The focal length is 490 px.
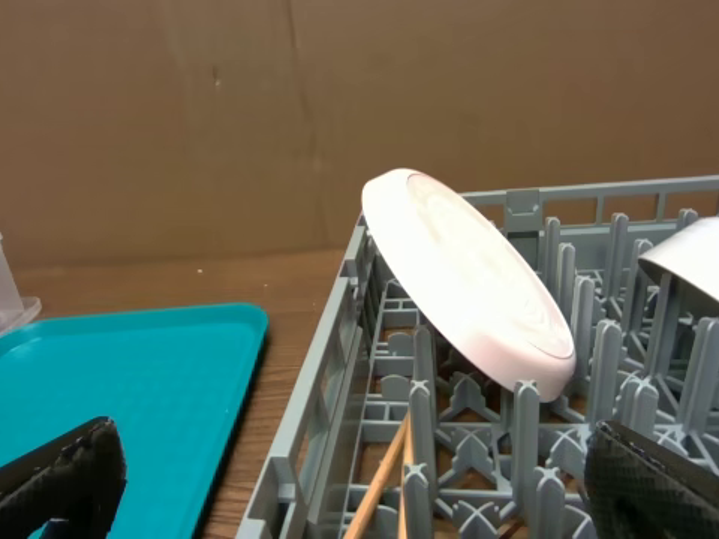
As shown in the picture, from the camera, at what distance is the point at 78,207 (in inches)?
26.18

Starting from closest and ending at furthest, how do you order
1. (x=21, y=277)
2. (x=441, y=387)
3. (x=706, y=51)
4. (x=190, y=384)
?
1. (x=441, y=387)
2. (x=190, y=384)
3. (x=706, y=51)
4. (x=21, y=277)

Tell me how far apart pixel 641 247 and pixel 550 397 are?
0.497 ft

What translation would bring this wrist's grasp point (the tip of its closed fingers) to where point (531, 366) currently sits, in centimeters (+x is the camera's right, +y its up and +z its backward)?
(9.2, -1.7, -16.3)

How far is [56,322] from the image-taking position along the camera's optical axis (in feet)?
1.699

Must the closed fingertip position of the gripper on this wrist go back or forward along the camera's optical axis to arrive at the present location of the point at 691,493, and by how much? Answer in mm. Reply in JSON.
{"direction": "back", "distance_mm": 28}

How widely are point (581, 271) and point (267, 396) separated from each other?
1.041ft

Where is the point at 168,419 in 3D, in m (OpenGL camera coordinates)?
(-0.151, -0.119, -0.381)

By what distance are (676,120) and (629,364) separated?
1.094 feet

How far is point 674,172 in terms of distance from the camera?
0.563 metres

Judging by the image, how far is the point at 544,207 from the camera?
48.8 centimetres

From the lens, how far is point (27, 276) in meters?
0.695

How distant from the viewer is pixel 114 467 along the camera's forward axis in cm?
9.2

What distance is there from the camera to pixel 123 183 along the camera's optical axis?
2.101ft

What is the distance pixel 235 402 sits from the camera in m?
0.385

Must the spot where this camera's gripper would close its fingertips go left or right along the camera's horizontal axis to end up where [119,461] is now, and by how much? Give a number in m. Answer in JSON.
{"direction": "left", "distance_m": 0.046}

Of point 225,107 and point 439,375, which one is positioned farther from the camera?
point 225,107

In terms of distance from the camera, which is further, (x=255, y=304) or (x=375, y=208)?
(x=255, y=304)

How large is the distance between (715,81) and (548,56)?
178 millimetres

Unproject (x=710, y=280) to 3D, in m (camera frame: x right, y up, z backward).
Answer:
(0.190, -0.006, -0.264)

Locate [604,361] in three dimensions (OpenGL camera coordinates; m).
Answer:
(0.140, -0.053, -0.279)

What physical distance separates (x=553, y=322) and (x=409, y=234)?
13.0 centimetres

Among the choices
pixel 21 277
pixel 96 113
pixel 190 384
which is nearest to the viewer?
pixel 190 384

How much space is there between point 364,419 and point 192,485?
12.3cm

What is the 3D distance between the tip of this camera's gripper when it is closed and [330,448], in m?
0.179

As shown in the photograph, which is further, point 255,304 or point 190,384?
point 255,304

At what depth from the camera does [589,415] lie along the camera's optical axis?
1.000ft
